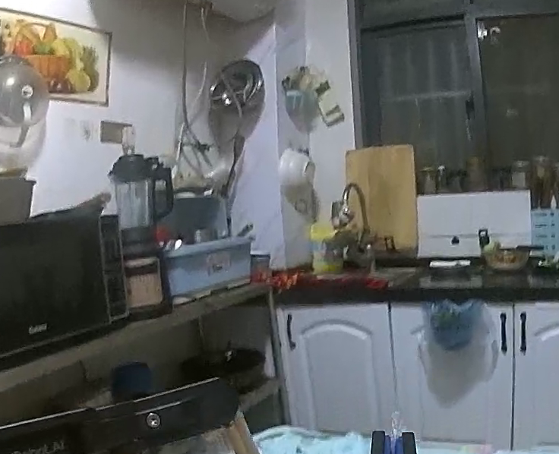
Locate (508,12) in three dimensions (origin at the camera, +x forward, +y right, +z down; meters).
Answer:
(1.869, 0.987, -1.084)

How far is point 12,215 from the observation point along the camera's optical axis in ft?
2.93

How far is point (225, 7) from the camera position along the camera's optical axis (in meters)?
1.87

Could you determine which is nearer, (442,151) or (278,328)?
(278,328)

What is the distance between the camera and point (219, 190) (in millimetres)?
1840

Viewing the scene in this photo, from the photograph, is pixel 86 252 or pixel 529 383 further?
pixel 529 383

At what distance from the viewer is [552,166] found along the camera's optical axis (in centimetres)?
171.6

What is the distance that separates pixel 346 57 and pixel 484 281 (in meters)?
1.29

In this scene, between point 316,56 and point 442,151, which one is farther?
point 316,56

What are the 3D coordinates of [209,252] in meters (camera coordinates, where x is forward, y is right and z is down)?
(1.494, -0.226, 0.075)

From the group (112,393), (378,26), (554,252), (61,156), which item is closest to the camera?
(112,393)

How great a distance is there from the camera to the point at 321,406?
162.9 centimetres

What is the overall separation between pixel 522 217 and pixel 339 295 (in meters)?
0.86

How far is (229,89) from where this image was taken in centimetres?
191.7

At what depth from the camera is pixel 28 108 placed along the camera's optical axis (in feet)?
3.85

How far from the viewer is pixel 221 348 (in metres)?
1.80

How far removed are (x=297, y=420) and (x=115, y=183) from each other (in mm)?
1098

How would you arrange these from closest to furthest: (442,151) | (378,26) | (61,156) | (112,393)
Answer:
(112,393) < (61,156) < (442,151) < (378,26)

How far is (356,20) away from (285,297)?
1.45 m

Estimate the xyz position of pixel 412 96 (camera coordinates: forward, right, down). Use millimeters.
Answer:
(2176, 615, -659)

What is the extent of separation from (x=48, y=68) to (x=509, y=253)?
1764 millimetres

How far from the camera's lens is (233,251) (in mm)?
1598

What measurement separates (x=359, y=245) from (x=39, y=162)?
1.31 metres
